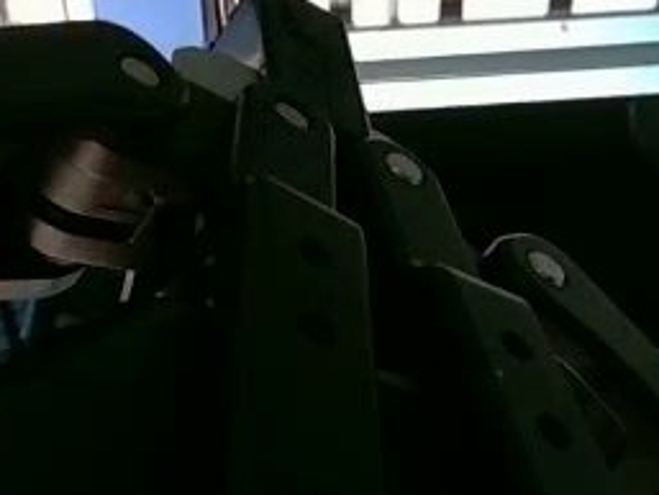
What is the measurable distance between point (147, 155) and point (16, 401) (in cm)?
4.0

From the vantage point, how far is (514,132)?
4.536ft

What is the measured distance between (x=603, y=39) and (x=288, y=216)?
311 mm

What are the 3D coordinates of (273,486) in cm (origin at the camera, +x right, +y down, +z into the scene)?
(-0.4, 1.6, 7.1)

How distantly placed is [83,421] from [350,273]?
0.093ft

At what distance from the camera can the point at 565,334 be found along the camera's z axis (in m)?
0.114

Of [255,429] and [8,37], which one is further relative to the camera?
[8,37]

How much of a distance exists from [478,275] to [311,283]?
0.030m

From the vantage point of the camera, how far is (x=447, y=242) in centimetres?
11.2

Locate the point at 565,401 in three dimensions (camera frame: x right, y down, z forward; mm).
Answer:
(20, 13, 92)

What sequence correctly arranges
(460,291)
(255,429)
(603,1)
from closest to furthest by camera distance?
1. (255,429)
2. (460,291)
3. (603,1)

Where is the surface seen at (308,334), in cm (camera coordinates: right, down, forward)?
(-0.2, 0.7, 8.4)

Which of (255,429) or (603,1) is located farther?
(603,1)

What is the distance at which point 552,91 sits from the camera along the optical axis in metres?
0.389

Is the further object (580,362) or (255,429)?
(580,362)

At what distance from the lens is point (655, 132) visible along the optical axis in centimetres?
141.4

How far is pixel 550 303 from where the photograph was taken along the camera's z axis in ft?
0.375

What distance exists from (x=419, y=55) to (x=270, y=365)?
31.0 centimetres

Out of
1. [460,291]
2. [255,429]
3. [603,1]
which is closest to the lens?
[255,429]

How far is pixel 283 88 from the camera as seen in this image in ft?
0.408

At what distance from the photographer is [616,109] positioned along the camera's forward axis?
138.3 cm

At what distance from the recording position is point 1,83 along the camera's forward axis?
3.81 inches

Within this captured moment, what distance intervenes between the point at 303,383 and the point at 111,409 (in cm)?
1.5
